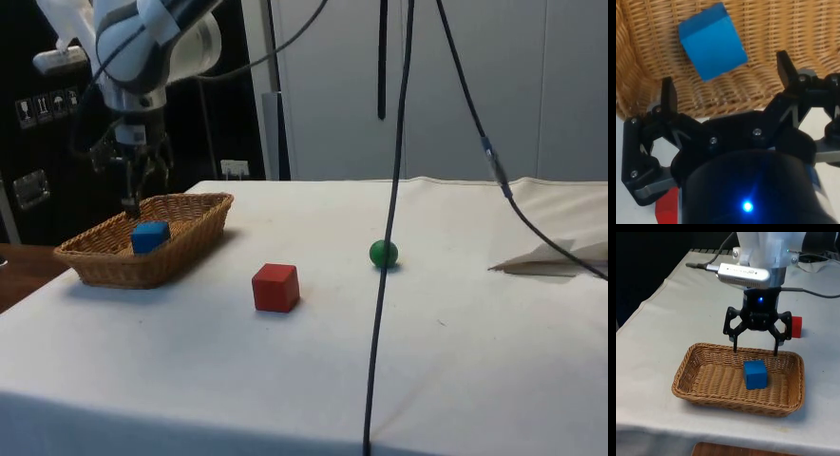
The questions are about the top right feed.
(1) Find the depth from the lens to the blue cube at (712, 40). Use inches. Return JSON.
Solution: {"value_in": 10.6}
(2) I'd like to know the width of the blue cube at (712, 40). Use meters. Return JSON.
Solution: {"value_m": 0.048}
